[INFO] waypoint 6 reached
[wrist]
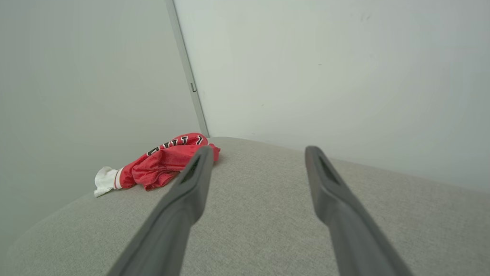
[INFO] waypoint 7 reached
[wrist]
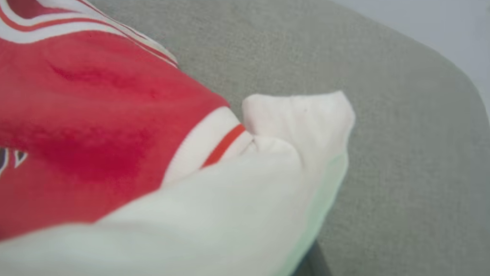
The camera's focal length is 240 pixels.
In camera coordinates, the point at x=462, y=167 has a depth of 8.8 inches.
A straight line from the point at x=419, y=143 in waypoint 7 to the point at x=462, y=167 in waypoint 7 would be 2.3 inches long.
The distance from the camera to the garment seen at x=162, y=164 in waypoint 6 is 17.6 inches.
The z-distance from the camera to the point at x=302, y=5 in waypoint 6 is 21.6 inches.
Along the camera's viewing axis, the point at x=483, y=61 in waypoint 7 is 17.7 inches out.
